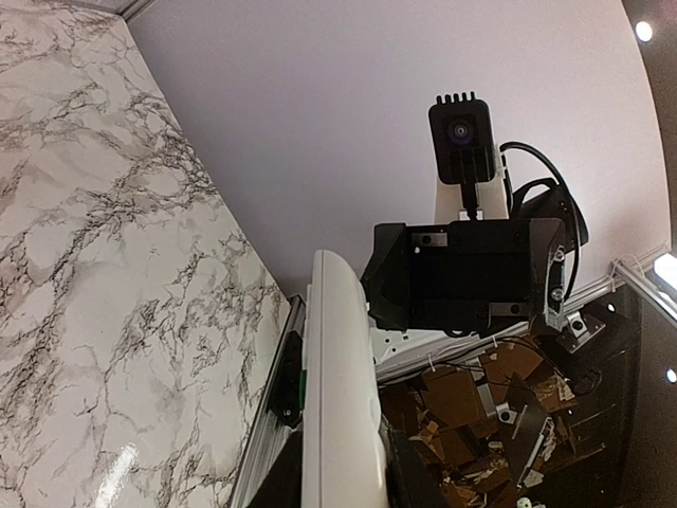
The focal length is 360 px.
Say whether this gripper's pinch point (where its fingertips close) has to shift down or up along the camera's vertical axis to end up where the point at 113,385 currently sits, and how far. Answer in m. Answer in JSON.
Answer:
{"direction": "down", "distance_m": 0.067}

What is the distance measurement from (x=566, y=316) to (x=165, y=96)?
1.024 metres

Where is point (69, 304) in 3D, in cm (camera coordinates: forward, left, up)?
(26.9, 26.3, -4.1)

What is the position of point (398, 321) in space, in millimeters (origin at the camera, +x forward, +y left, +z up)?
(207, -31, -35)

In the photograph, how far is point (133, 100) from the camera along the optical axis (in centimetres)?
47.2

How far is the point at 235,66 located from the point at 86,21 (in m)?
0.293

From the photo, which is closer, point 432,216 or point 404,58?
point 404,58

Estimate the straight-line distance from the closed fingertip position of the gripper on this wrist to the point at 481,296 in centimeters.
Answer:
14.5

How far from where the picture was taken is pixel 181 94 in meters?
0.599

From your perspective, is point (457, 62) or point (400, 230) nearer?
point (400, 230)

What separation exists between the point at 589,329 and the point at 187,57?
107.1 cm

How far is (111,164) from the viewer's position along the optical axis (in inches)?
15.26

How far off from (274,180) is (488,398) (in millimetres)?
731

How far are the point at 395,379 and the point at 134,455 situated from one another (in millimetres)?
658

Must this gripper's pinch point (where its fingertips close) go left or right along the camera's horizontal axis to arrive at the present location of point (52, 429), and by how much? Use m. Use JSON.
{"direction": "left", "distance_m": 0.239}

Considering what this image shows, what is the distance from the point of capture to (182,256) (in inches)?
18.55

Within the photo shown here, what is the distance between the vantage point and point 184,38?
0.554 m

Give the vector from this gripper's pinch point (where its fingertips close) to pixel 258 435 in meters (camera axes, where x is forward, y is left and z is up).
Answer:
(0.357, 0.122, -0.191)

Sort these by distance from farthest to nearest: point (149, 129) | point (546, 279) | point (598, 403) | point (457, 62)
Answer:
1. point (598, 403)
2. point (457, 62)
3. point (149, 129)
4. point (546, 279)

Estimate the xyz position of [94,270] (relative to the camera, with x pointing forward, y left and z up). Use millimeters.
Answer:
(315, 265, -10)

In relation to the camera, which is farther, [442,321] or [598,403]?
[598,403]

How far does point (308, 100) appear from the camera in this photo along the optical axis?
1.975 ft

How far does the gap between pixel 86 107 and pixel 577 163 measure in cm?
86.2

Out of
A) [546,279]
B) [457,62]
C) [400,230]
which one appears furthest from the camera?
[457,62]

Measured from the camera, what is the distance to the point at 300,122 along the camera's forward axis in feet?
2.029

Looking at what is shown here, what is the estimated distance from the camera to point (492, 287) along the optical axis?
0.205m

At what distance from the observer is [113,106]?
1.376 ft
